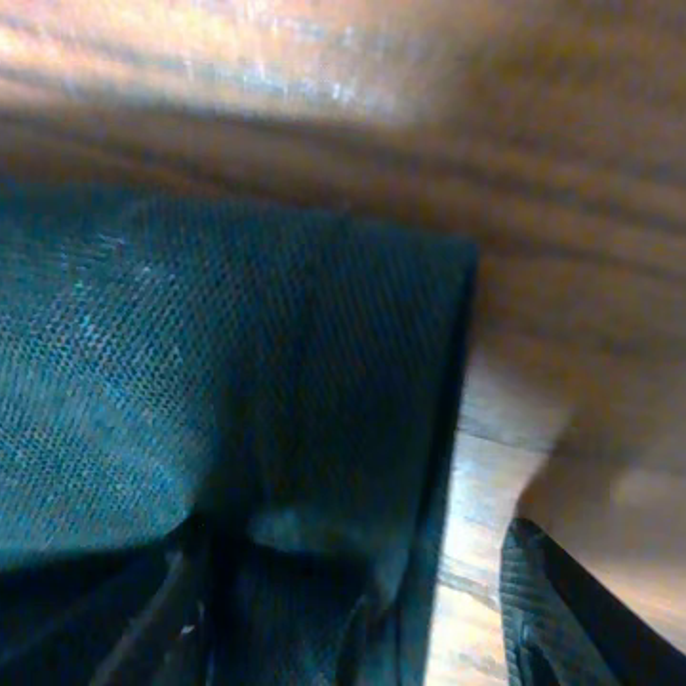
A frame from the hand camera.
Query: Does the grey garment located at x=75, y=364 appear on the right-hand side relative to the gripper?
Result: no
